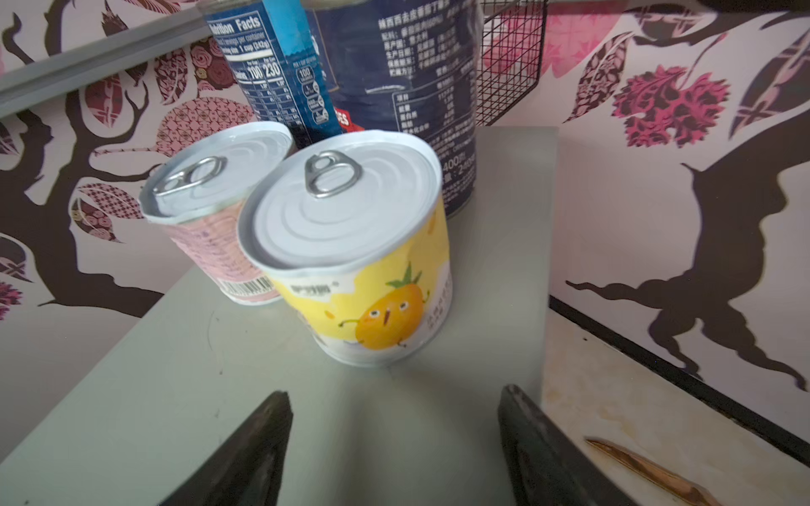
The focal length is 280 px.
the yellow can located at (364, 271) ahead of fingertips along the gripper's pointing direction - 7mm.
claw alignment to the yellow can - Left 7mm / up 43mm.
